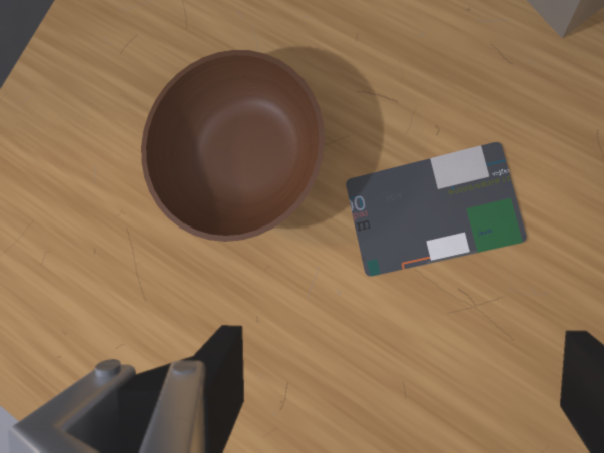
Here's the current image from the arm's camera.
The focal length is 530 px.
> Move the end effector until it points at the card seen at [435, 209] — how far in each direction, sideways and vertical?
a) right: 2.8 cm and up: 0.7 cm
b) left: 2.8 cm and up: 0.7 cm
a
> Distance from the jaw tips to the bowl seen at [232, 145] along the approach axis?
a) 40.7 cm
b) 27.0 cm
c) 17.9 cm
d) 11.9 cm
c
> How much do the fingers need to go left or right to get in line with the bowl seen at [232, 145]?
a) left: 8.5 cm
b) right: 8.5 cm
a
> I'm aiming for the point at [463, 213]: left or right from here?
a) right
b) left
a
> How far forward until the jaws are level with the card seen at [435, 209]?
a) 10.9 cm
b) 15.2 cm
b
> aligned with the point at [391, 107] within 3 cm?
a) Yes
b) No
b
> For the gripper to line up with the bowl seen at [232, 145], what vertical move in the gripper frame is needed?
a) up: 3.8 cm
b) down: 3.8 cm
a
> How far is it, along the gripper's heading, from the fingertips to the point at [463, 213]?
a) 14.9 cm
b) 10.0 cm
a
